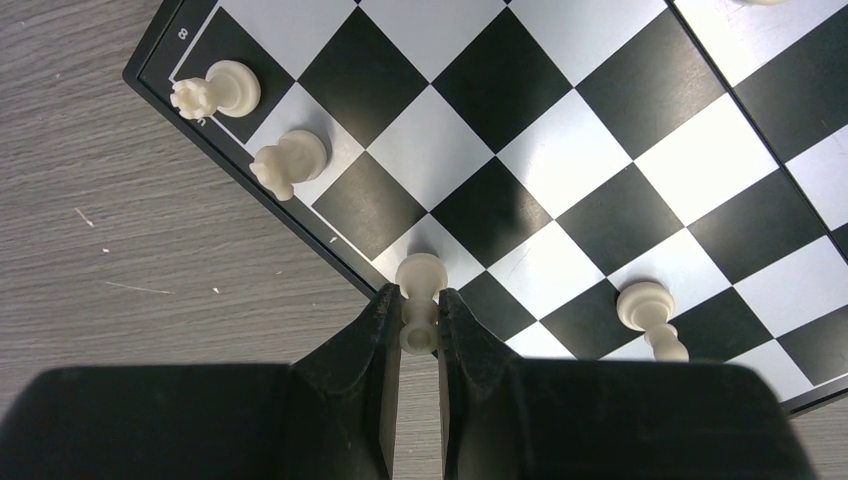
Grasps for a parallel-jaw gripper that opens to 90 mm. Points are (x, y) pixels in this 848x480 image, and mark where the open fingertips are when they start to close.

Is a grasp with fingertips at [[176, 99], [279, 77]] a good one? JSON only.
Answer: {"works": true}

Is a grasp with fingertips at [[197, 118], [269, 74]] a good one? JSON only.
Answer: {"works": true}

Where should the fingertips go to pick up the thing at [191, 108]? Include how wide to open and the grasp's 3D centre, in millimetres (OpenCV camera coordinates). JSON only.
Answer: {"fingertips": [[176, 113], [287, 75]], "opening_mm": 43, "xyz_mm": [-63, -48, 140]}

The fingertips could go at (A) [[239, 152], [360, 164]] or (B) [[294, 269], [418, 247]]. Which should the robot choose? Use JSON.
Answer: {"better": "A", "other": "misses"}

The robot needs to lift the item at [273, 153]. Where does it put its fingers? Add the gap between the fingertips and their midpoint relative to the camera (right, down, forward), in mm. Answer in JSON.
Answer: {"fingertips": [[245, 174], [361, 140]], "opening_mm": 45, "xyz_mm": [-42, -29, 146]}

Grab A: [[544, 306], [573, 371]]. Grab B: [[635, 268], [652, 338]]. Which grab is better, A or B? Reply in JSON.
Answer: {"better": "B", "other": "misses"}

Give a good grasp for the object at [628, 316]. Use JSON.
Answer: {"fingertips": [[636, 256], [651, 349]]}

